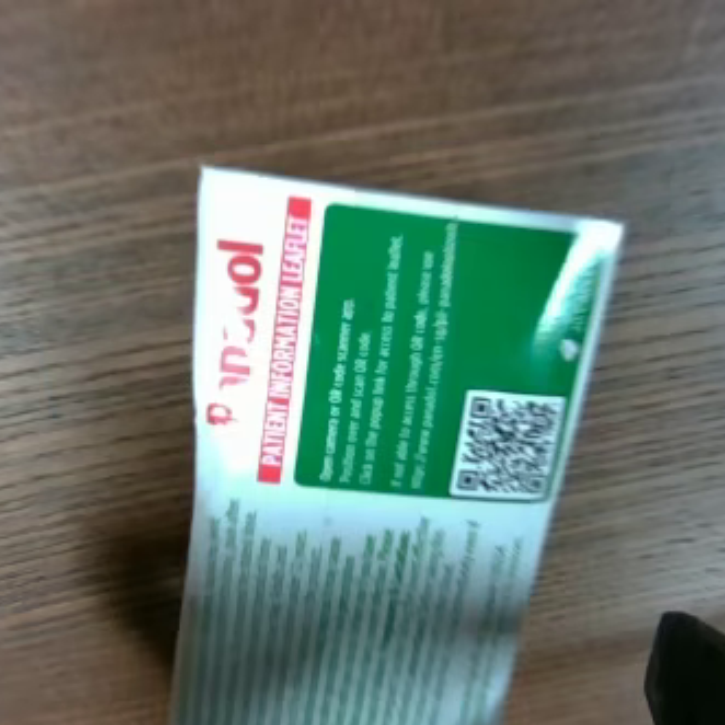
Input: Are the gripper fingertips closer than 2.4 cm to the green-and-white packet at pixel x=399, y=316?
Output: No
